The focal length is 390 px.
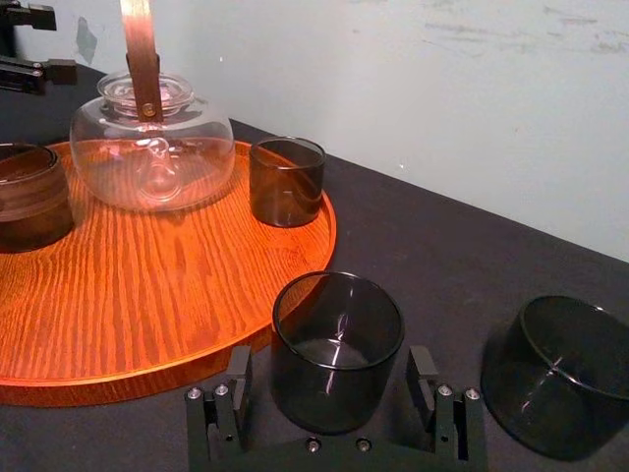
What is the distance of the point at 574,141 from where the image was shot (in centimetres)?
34.5

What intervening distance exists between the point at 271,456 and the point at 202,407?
0.038 metres

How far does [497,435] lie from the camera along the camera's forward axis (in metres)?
0.207

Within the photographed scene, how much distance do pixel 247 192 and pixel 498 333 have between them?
255 mm

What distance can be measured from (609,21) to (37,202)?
0.450 m

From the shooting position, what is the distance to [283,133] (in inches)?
20.98

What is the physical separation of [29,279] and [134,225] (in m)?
0.085

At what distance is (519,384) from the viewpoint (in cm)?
19.5

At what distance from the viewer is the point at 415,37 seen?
384mm

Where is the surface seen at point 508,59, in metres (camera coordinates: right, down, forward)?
(0.174, -0.165, 0.347)

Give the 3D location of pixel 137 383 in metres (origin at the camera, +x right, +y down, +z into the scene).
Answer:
(-0.093, 0.073, 0.199)

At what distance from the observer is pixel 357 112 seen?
45.6 centimetres

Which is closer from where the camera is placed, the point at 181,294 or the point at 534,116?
the point at 181,294

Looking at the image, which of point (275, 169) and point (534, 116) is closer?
point (275, 169)

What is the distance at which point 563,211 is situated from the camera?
37.5 cm

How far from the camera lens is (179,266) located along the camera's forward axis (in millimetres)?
289

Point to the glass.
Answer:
[337,349]

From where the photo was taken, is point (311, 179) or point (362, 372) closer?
point (362, 372)
